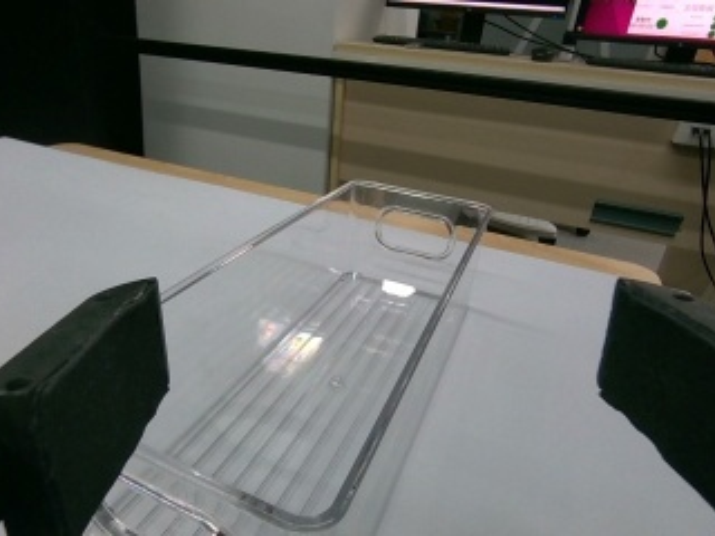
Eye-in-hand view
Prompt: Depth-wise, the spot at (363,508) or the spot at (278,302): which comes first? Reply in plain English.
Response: The spot at (363,508) is nearer the lens.

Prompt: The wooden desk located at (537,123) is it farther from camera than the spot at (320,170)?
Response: No

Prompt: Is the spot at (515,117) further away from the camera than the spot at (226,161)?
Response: No

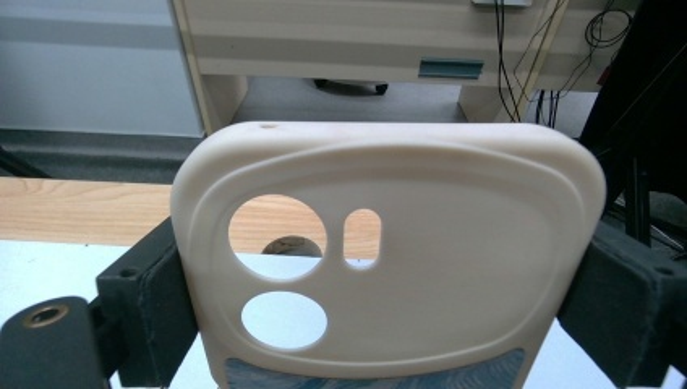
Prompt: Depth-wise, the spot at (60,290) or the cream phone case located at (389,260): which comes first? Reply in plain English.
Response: The cream phone case located at (389,260) is nearer the lens.

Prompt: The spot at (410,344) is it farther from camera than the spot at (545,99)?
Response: No

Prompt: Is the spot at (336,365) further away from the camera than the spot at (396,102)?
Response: No

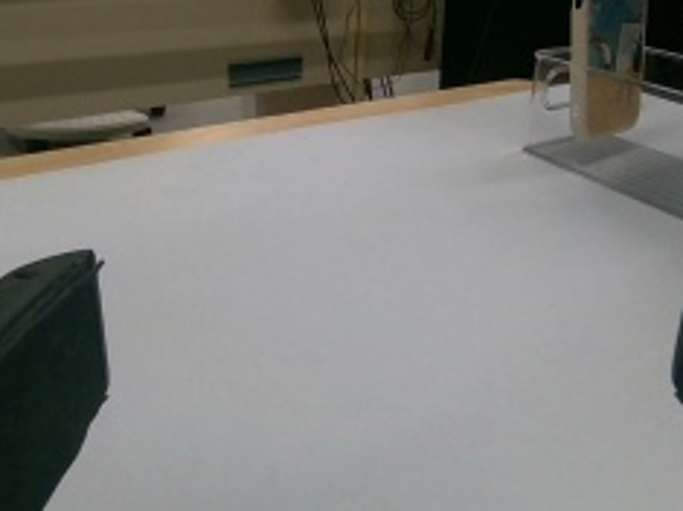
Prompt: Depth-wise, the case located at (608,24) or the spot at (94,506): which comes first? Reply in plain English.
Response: The spot at (94,506) is nearer the lens.

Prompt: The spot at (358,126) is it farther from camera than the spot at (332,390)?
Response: Yes

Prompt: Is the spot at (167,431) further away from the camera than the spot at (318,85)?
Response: No

